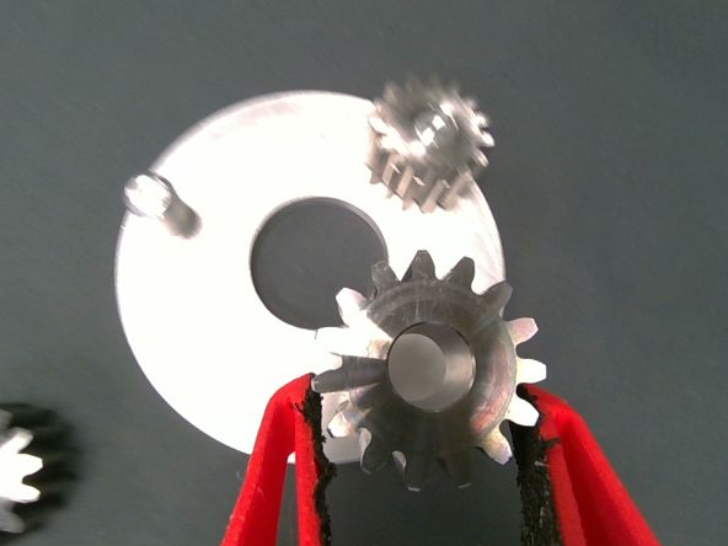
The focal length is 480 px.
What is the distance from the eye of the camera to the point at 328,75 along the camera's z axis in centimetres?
19.7

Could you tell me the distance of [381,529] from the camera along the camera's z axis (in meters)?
0.16

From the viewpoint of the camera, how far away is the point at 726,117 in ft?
0.70

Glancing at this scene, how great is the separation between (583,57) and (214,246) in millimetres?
180

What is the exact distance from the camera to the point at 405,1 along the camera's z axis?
0.691 feet

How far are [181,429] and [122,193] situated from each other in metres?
0.09

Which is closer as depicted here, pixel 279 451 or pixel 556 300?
pixel 279 451

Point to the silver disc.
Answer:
(202, 337)

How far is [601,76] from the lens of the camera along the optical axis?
8.33 inches

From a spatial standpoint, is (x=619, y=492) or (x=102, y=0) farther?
(x=102, y=0)

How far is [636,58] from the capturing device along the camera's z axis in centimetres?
21.7

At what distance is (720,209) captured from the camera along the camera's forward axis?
0.660 feet

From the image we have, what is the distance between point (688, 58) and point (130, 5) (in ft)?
0.81

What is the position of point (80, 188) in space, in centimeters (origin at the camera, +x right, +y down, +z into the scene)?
(-10.3, -3.1, 17.4)

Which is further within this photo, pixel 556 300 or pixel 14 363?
pixel 556 300

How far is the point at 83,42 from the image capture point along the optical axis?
0.19 m

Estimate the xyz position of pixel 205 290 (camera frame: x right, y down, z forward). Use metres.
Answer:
(-0.054, 0.006, 0.163)

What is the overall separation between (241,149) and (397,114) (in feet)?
0.20
